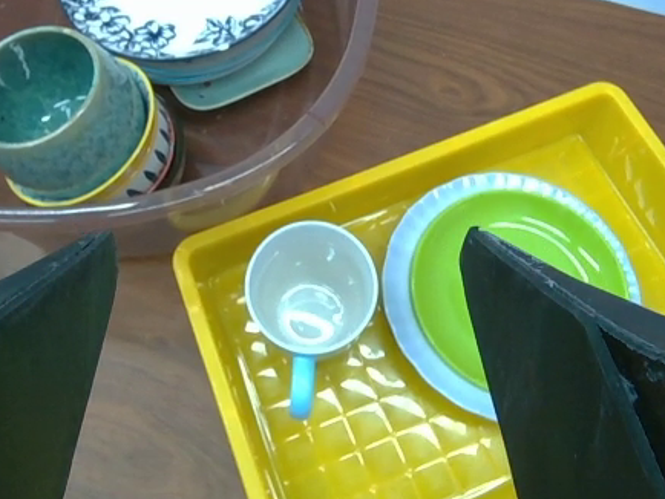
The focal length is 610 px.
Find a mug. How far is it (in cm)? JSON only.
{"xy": [313, 282], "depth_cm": 38.6}
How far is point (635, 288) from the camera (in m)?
0.424
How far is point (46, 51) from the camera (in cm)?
40.5
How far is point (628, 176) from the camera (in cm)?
48.0
